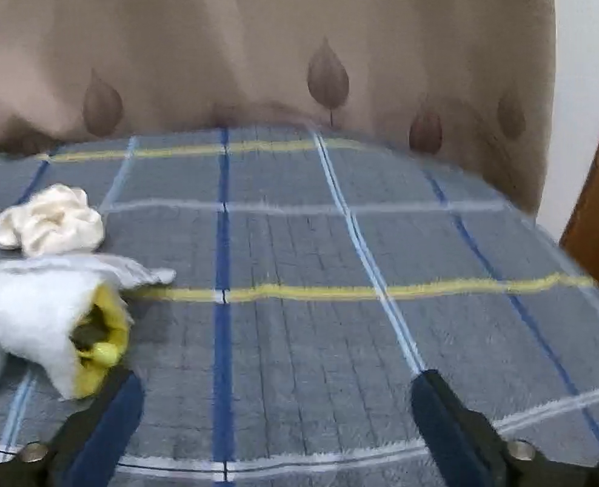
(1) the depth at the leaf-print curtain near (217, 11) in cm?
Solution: 32.6
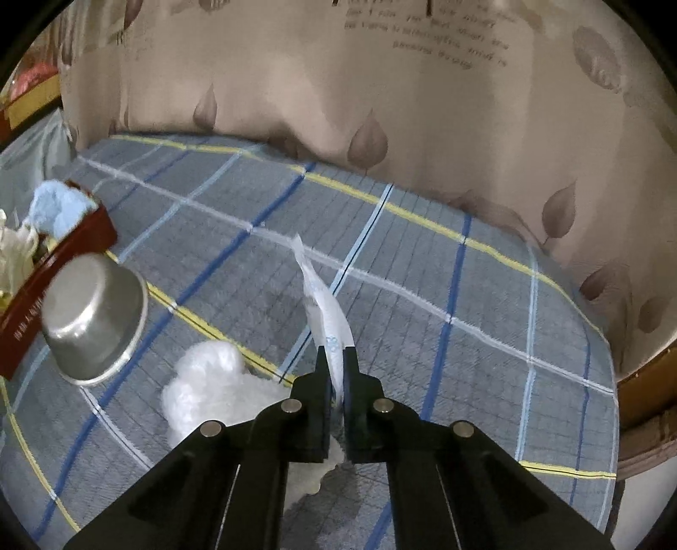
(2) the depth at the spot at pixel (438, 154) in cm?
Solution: 25.4
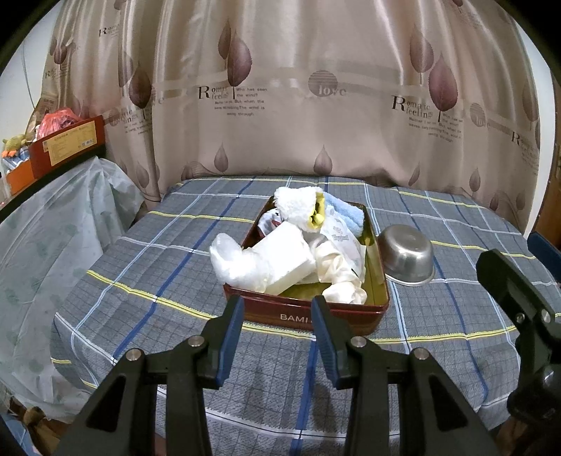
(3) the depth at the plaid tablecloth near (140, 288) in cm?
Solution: 26.5
